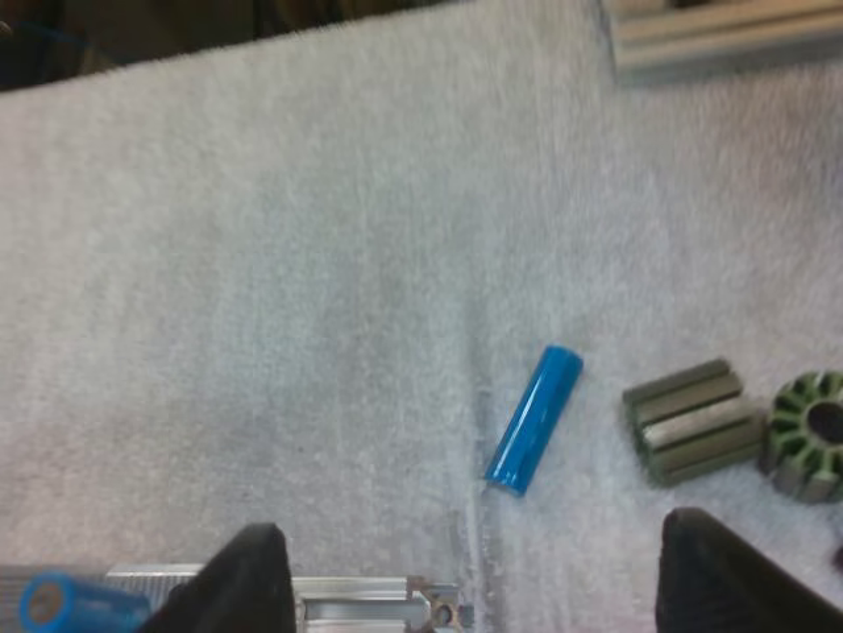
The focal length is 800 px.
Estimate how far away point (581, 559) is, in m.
0.318
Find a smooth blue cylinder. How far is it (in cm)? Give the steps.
Location: (534, 421)
Opposite edges: (503, 487), (568, 350)
Size in pixels = √((568 - 503)² + (487 - 350)²) = 152 px
Real size ≈ 6.5 cm
Distance = focal length · real size / size in pixels = 800 · 6.5 / 152 = 34.2 cm
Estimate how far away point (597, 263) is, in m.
0.374
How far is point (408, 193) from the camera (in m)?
0.418
